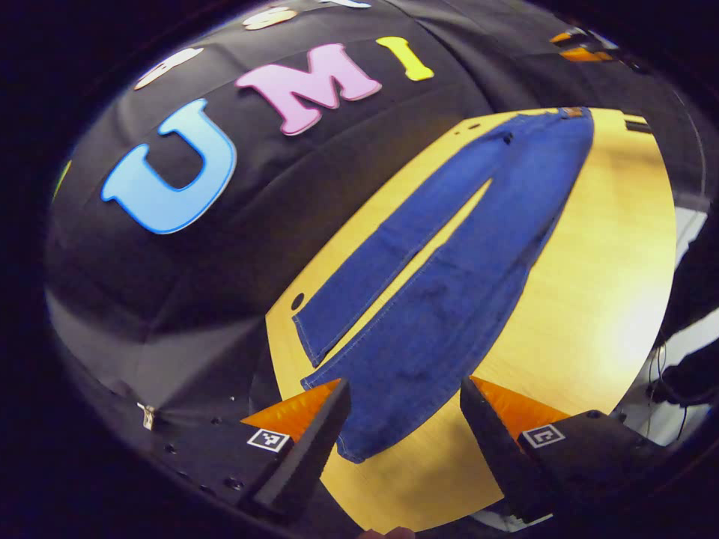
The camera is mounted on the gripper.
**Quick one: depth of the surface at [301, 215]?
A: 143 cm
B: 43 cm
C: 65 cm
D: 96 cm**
C

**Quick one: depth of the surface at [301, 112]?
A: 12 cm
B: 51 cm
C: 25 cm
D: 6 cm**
B

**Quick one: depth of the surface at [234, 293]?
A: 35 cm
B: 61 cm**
B

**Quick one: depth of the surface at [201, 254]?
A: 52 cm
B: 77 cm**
A

